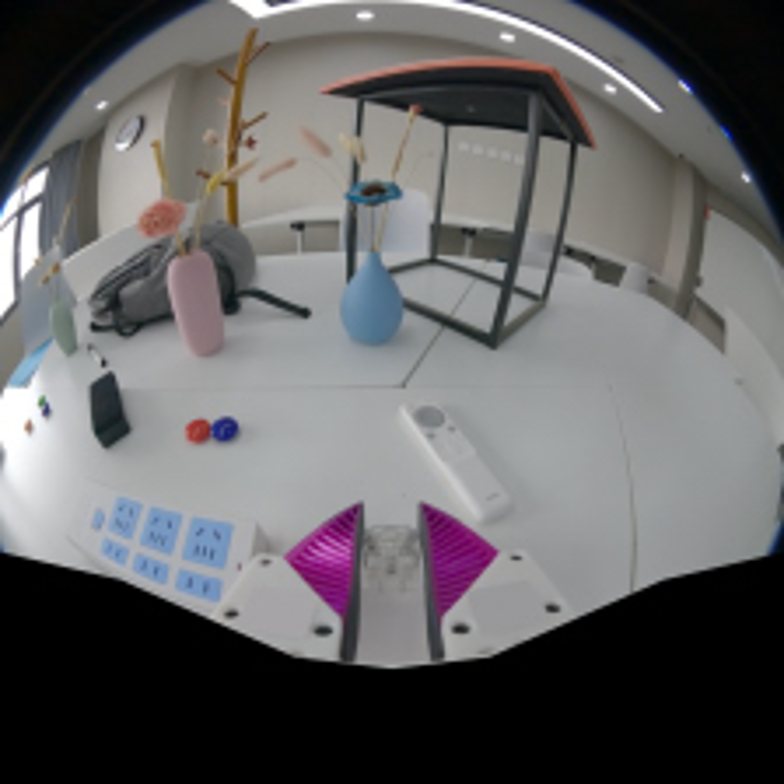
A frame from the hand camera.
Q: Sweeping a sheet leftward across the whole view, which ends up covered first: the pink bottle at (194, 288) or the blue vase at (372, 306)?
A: The blue vase.
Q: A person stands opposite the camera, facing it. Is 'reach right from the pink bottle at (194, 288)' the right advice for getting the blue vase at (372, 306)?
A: No.
